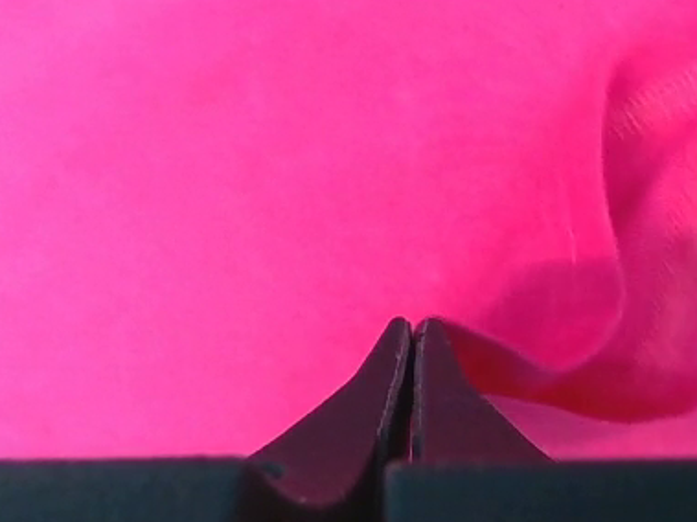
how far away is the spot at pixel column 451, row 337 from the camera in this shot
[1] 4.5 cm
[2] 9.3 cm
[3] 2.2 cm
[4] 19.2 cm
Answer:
[4]
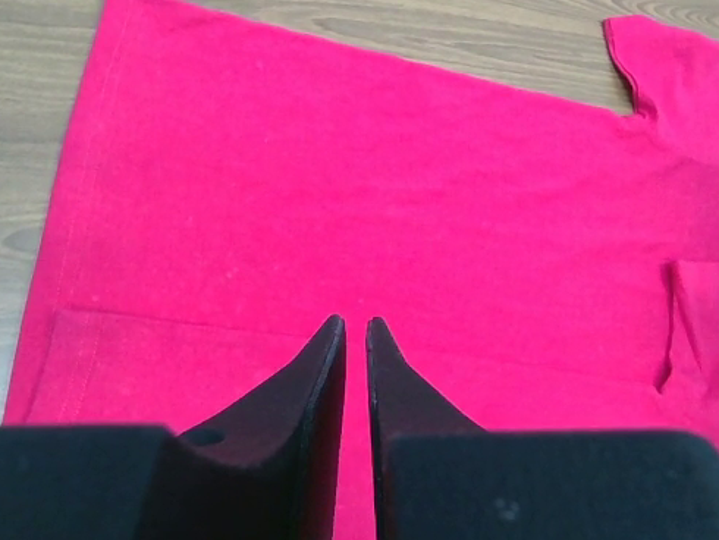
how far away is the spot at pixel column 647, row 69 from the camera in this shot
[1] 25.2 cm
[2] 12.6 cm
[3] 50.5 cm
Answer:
[3]
